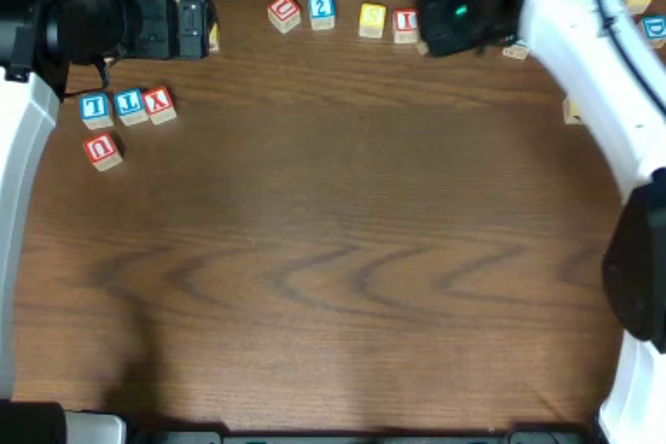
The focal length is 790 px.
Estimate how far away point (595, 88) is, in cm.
53.4
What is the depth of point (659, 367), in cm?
55.9
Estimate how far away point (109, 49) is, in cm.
60.1
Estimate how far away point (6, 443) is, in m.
0.401
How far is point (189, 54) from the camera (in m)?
0.639
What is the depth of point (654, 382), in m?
0.579
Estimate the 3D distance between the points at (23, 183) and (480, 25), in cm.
43.1
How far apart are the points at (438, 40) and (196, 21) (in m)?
0.251
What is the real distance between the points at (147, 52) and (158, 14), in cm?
3.2
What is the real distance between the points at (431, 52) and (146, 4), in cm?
28.5
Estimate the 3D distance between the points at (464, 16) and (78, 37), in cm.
36.9
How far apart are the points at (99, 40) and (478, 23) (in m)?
0.337
